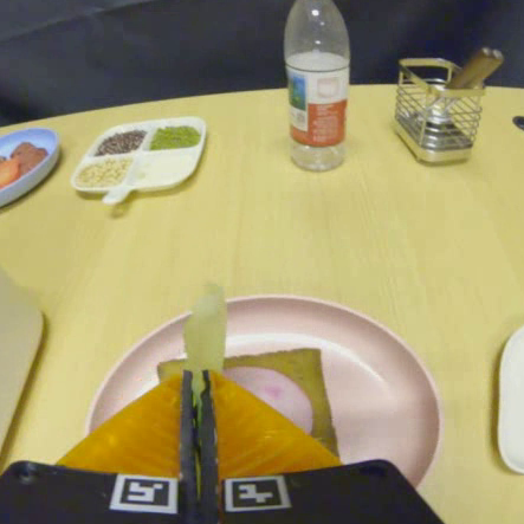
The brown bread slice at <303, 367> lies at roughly 8.0in from the camera.
